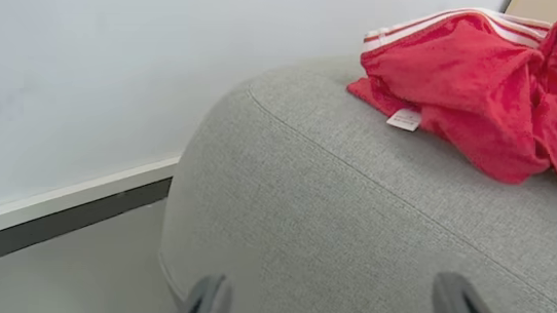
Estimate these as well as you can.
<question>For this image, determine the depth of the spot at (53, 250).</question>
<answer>around 66.8 centimeters</answer>
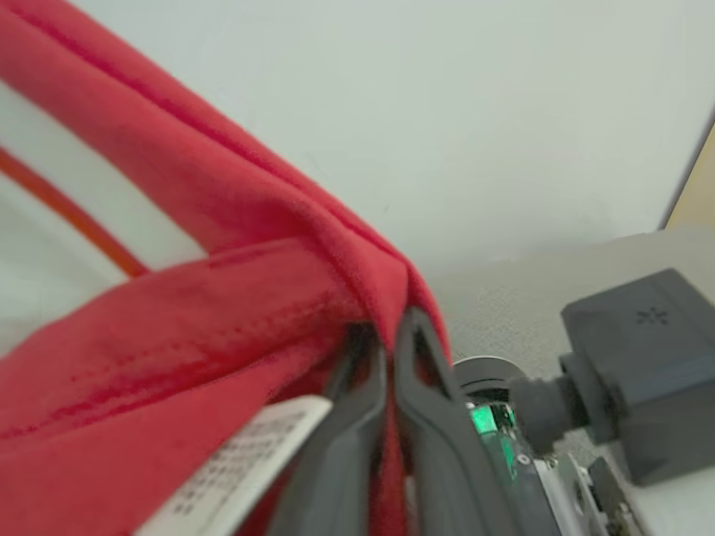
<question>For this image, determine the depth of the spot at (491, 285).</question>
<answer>around 75.4 centimeters</answer>
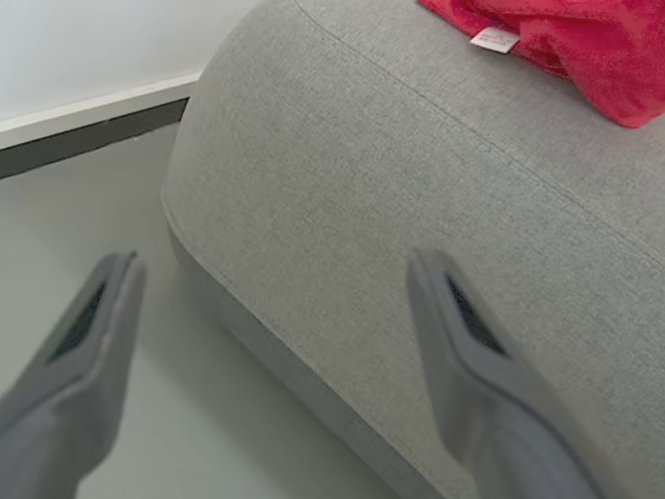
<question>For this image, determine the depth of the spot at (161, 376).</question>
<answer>around 57.5 centimeters</answer>
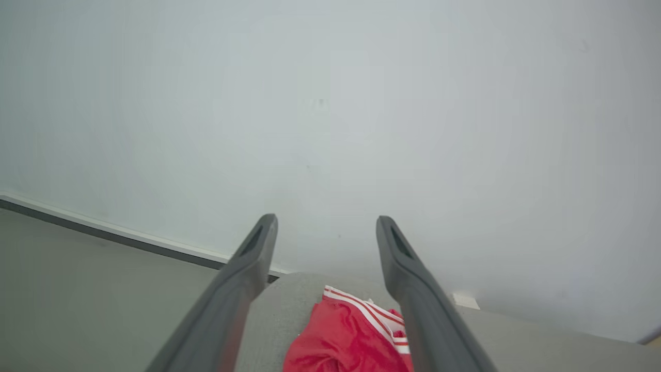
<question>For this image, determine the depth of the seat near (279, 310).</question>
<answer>around 41.0 centimeters</answer>
